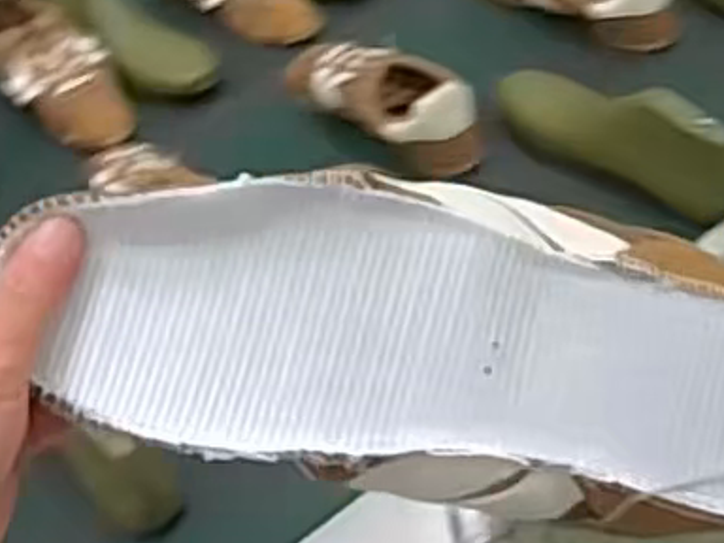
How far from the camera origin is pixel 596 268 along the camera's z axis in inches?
14.48

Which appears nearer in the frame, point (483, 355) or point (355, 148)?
point (483, 355)

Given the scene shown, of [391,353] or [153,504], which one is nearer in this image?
[391,353]

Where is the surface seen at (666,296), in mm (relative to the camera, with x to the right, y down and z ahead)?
(94, 8, 367)

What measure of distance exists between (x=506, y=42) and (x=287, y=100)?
25.6 cm

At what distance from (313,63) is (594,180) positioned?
1.012 feet

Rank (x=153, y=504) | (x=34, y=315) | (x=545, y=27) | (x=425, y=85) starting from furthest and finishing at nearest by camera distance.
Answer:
(x=545, y=27) > (x=425, y=85) > (x=153, y=504) > (x=34, y=315)

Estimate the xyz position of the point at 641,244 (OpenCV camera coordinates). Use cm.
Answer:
(9.0, -0.9, 38.1)

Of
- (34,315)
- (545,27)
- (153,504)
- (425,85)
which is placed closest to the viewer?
(34,315)

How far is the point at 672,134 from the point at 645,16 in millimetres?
243

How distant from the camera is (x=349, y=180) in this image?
14.29 inches

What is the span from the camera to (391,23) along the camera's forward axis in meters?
1.331

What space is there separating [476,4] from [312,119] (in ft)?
0.936

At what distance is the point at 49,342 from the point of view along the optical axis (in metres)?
0.366

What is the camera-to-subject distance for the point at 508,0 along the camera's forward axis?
1.309 m

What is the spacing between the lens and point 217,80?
1.240m

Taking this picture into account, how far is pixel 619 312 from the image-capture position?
0.367 meters

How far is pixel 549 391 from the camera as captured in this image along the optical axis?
368 mm

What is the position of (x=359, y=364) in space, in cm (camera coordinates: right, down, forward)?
(-0.1, 2.9, 37.1)

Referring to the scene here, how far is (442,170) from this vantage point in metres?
1.105

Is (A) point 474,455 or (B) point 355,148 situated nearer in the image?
(A) point 474,455

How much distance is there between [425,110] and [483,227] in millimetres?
716

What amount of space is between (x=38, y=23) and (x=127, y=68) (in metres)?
0.118
